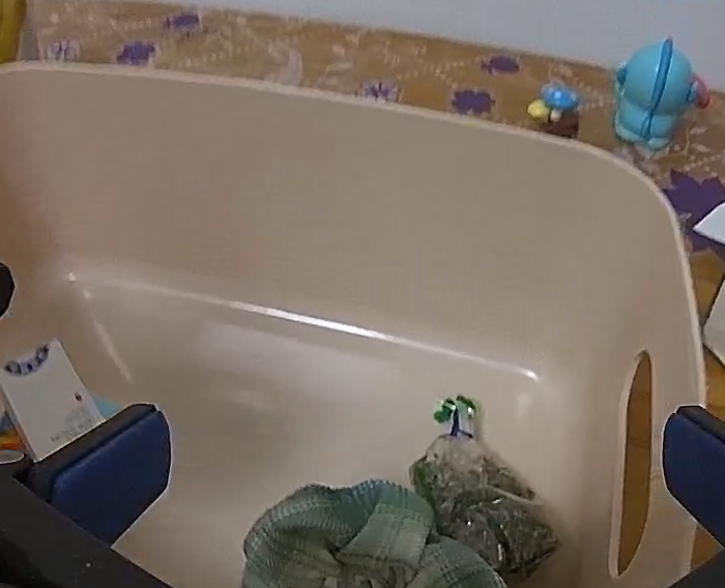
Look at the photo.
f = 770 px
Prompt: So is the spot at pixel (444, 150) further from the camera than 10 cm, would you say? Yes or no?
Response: yes

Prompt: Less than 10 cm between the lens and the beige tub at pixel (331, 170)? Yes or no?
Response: no

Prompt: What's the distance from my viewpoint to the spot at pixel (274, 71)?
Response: About 51.9 cm from the camera.

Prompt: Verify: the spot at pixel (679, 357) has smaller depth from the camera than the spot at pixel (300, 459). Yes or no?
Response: yes

